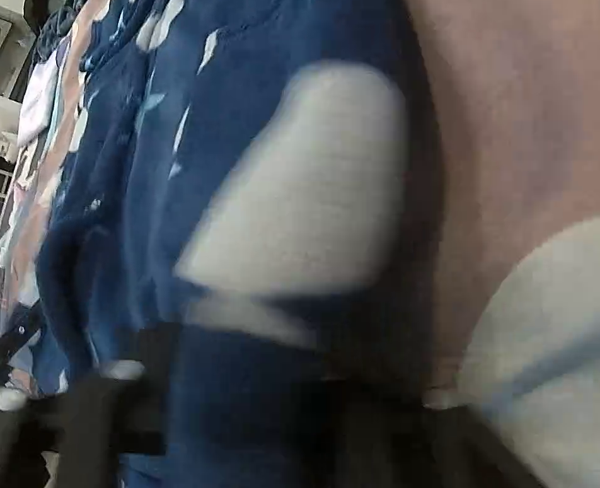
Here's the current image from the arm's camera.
(1) How far do you reckon the surface at (459, 206) is from the surface at (62, 23) in inches? Answer in JSON.
Solution: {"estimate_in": 58.2}
(2) What's the spatial distance between the surface at (458, 253) and the surface at (46, 85) in inches? Answer in JSON.
Solution: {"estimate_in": 45.5}
(3) Looking at this photo, what's the depth of the surface at (459, 206) in inches? Answer in JSON.
Solution: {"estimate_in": 3.3}
(4) Range to the surface at (144, 408) in inches? Answer in JSON.
Solution: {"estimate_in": 3.0}
